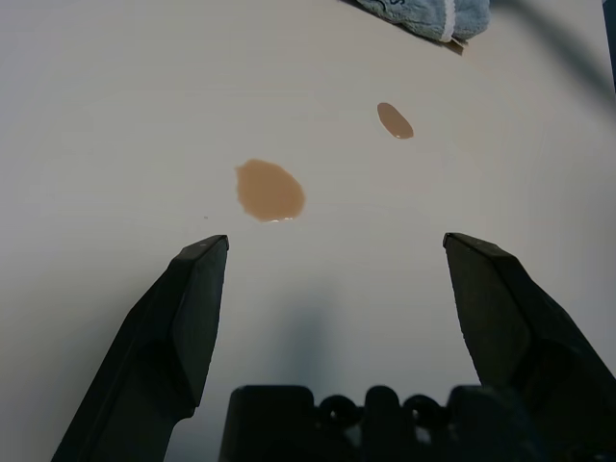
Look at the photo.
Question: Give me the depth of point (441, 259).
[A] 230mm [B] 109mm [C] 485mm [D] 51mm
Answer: A

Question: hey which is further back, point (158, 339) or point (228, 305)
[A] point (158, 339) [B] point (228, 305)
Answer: B

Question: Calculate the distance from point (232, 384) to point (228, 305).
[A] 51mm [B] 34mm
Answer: B

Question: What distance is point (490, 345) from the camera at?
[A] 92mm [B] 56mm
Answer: A

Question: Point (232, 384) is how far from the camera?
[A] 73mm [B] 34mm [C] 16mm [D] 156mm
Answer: D

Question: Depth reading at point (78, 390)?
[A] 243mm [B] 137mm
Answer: B

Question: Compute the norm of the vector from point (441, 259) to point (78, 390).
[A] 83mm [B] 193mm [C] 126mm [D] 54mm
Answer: B

